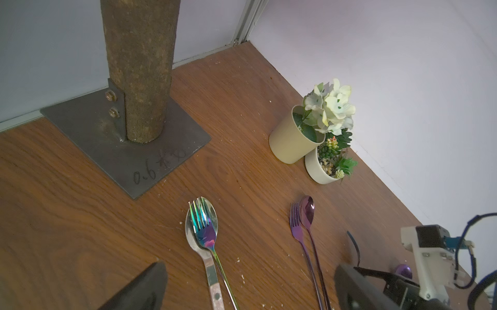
- Is the rainbow fork at (202, 230) still farther away than 250 mm along the line the tool tip is pointing? Yes or no?
- No.
- Must the jaws be moved left so they line up with the silver spoon at (192, 243)? Yes or no?
- Yes.
- am i left of the rainbow fork at (202, 230)
Yes or no?
- No.
- How far is the silver spoon at (192, 243) beyond where the jaws currently end, along the gripper axis?
- Estimated 92 mm.
